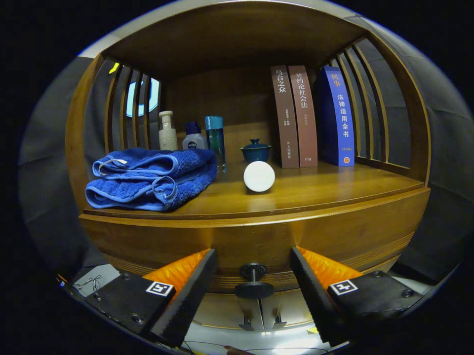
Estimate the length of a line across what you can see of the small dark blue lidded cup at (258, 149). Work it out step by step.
Physical size ~ 6.3 cm
Edge pixels: (242, 151), (269, 149)
Apparent size = sqrt((269 - 242)**2 + (151 - 149)**2) = 27 px
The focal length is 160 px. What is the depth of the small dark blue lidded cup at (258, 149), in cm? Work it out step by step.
Distance = focal length * physical size / apparent size = 160 * 6.3 / 27 = 37.3 cm
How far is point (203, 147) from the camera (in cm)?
36.5
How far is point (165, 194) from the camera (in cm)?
14.5
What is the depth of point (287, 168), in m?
0.32
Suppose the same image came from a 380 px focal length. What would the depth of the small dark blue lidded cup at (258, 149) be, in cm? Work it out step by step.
Distance = focal length * physical size / apparent size = 380 * 6.3 / 27 = 88.7 cm
